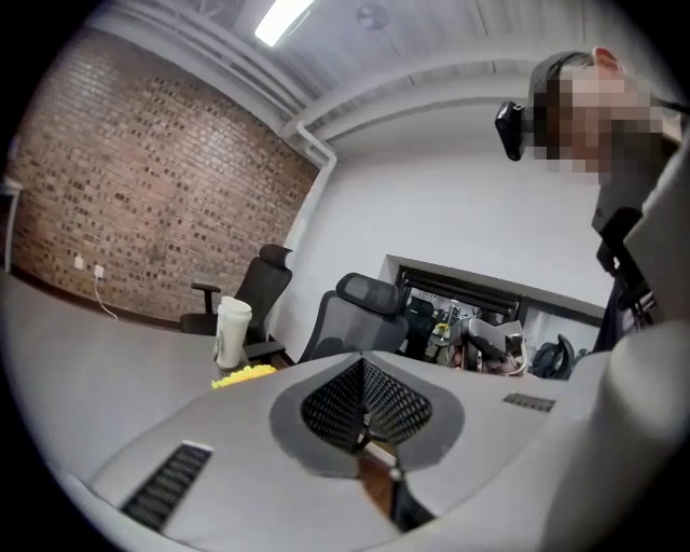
How far into the scene is the spot at column 335, row 284, counting from the camera, in feet? Leave out the unit.
Answer: 4.5
Say the depth of the spot at column 216, row 317. Answer in feet. Leave out the unit.
Answer: 3.3
The spot at column 374, row 210 — depth, in feet? Leave out the unit.
Answer: 4.5
Could you estimate how far the spot at column 333, row 229 is from the camera, in feet? Leave out the unit.
Answer: 5.3
I want to know how far the spot at column 507, row 236 is from the camera. Answer in feet. Leave out the unit.
Answer: 2.4
Estimate depth: the spot at column 228, row 376. Answer in feet. Leave out the unit.
Answer: 1.0
Estimate how far the spot at column 335, row 284 lies from the spot at column 228, row 376 in the physical scene. Answer in feet. Leave out the unit.
Answer: 3.6
